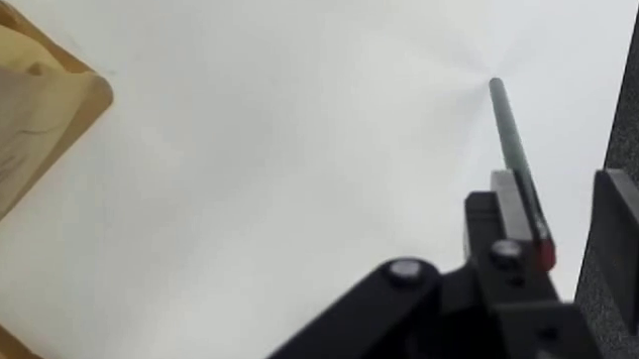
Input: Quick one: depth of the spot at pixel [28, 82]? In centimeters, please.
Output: 14.2 centimeters from the camera.
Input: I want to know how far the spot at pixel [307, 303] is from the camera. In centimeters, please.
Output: Roughly 31.6 centimeters.
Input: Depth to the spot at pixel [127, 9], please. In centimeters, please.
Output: That's 27.4 centimeters.
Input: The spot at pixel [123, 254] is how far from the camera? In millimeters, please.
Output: Looks like 290 millimeters.
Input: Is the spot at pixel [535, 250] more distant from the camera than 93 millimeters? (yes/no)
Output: yes
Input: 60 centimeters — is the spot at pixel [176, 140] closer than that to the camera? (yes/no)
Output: yes
